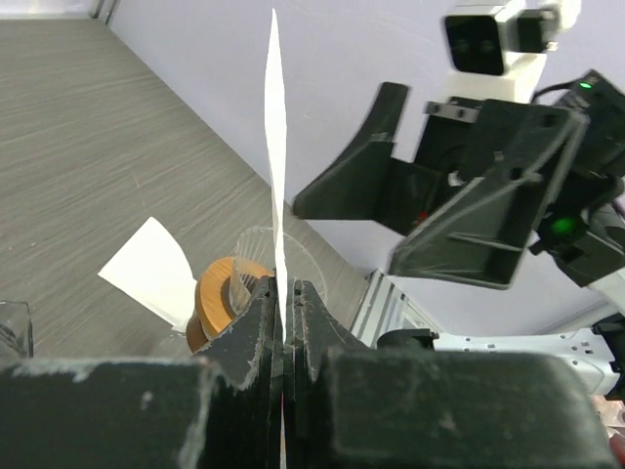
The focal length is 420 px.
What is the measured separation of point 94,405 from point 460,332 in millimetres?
879

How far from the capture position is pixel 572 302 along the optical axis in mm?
734

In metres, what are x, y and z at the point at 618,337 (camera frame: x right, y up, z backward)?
(0.344, -0.116, -0.484)

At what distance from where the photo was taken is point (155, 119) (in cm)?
69.1

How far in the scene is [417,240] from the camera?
0.209 meters

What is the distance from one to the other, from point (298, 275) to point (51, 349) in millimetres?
245

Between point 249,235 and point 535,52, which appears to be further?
point 249,235

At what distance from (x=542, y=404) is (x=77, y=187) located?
0.576 m

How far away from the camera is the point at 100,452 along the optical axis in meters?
0.028

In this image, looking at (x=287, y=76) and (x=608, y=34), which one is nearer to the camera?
(x=608, y=34)

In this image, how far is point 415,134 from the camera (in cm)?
69.4

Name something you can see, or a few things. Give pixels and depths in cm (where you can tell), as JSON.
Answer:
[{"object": "filter", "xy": [275, 147]}, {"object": "dripper", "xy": [218, 293], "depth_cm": 36.7}]

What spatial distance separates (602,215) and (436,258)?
20.0cm

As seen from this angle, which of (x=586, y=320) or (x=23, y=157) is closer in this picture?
(x=23, y=157)

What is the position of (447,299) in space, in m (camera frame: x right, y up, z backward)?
(0.258, -0.124, -0.816)

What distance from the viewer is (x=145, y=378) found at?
0.032m

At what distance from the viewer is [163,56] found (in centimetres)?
78.3

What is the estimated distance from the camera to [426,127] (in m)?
0.299
